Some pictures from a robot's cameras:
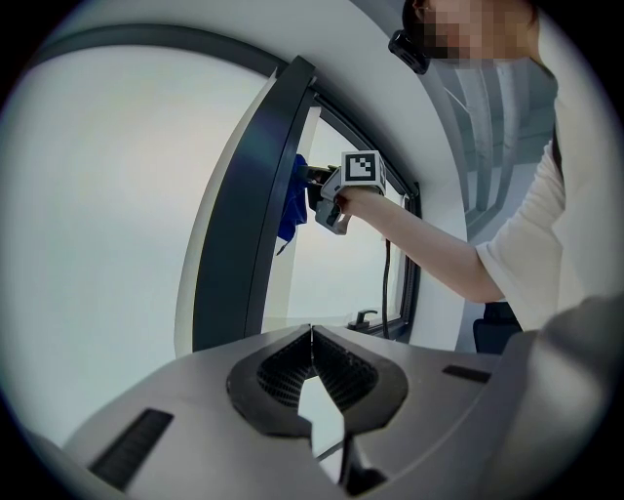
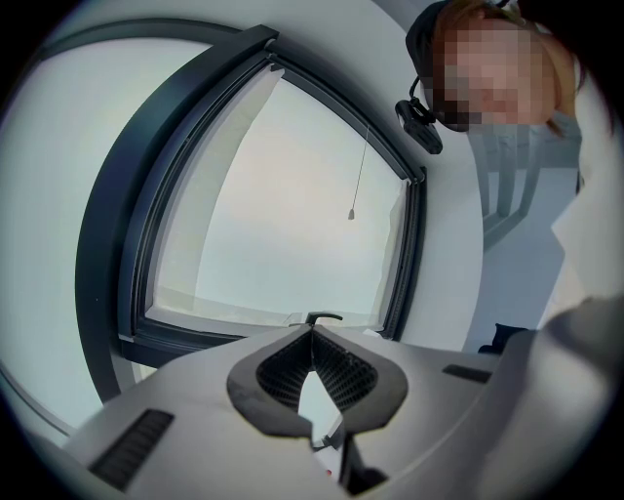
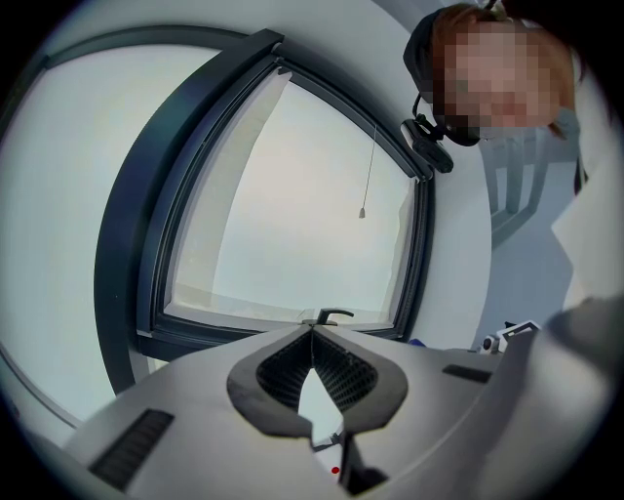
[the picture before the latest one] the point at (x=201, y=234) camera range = 27 centimetres.
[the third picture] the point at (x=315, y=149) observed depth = 38 centimetres.
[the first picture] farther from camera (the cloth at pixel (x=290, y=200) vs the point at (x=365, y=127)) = The point at (x=365, y=127).
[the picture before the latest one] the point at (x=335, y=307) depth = 46 centimetres.
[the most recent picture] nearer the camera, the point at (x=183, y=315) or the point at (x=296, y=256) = The point at (x=183, y=315).
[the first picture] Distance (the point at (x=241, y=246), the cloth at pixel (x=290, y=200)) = 16 centimetres.
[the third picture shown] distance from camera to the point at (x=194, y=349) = 21 centimetres.
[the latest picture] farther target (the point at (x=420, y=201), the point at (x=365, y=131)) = The point at (x=420, y=201).
